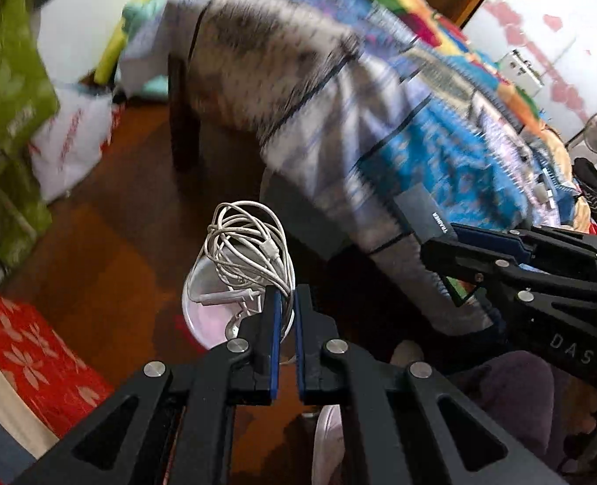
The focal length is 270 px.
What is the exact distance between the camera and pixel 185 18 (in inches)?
10.04

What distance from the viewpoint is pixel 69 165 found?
487mm

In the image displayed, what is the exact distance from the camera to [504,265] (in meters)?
0.093

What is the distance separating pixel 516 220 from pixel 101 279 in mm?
835

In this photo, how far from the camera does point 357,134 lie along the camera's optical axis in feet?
1.030

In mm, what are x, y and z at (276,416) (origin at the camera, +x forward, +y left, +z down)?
(525, 47, 402)

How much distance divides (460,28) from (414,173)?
2.234 m

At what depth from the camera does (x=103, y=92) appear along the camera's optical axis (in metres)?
0.630

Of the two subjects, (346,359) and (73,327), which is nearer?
(346,359)

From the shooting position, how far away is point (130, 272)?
536mm

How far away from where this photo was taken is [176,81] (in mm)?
378

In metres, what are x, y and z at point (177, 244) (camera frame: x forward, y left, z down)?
(0.598, 0.288, 0.007)

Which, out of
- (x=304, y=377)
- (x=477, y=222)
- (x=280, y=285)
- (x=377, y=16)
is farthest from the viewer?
(x=377, y=16)

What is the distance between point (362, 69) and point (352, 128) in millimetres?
77

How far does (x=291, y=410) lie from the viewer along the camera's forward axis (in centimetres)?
54.1

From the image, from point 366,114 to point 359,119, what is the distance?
11mm

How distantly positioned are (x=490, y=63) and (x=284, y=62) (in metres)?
1.206

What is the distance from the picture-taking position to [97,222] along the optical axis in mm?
540

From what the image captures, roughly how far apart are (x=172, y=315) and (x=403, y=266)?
18.96 inches

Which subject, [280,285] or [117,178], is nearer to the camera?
[280,285]

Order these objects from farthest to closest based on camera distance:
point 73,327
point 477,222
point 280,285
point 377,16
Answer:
point 377,16
point 73,327
point 477,222
point 280,285

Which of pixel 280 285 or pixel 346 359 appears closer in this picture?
pixel 346 359

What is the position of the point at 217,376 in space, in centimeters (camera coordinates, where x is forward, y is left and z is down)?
(6.6, 2.2, 3.8)
